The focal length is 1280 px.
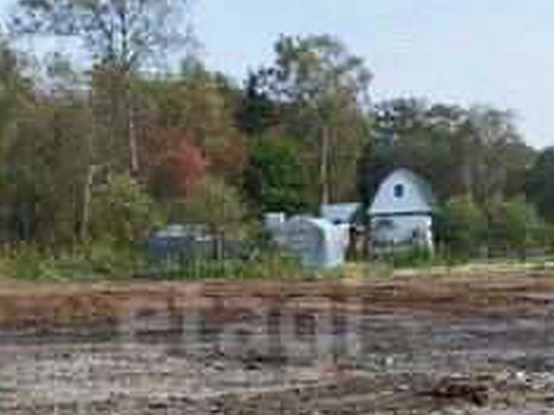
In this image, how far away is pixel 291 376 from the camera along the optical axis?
10.1m

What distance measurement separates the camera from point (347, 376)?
9.98 meters

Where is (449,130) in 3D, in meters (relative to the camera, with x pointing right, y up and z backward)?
(9.30, 4.14, -69.30)

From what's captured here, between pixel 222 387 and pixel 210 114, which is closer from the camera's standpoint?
pixel 222 387

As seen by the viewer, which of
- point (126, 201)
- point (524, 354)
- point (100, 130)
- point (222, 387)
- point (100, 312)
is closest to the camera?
point (222, 387)

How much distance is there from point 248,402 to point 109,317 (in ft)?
25.0

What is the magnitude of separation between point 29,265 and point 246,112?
33972mm

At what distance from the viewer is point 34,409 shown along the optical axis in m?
8.58

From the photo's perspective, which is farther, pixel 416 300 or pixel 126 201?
pixel 126 201

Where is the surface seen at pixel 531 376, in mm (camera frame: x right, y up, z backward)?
(1945, -1289, -9798)

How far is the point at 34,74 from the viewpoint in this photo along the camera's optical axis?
127ft

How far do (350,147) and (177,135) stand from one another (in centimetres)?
1629

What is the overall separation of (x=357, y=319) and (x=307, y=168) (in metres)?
43.0

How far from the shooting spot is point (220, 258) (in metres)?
30.7

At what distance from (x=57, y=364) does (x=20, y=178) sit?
27.4m

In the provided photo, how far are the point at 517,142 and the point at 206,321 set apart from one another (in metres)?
54.6

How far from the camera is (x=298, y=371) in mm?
10445

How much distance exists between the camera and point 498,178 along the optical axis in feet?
221

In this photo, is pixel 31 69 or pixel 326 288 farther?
pixel 31 69

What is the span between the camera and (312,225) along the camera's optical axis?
34.1 metres

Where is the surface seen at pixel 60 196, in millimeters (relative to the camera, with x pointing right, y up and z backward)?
(-6582, 322, -38527)

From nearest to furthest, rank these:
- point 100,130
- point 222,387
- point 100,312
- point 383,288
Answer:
point 222,387, point 100,312, point 383,288, point 100,130

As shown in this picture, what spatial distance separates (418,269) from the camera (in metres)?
33.1
